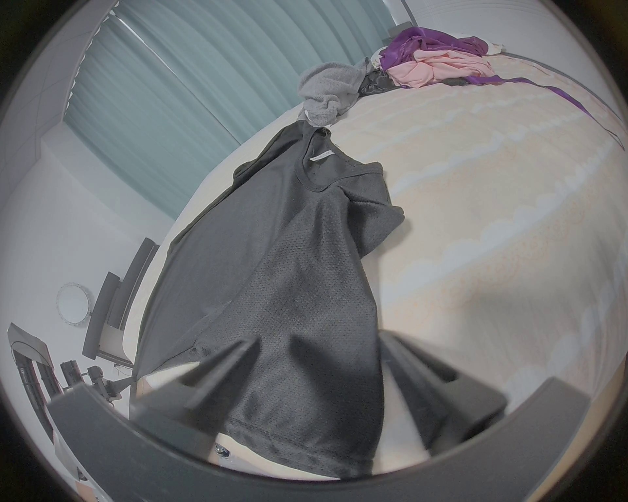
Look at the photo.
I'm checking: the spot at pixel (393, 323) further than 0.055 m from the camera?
Yes
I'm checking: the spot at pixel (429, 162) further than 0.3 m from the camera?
No
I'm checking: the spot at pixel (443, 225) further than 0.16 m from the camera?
No
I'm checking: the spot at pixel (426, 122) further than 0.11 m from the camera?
Yes
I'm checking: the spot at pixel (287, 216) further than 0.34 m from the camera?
No
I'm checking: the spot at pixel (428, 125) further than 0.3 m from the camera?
No
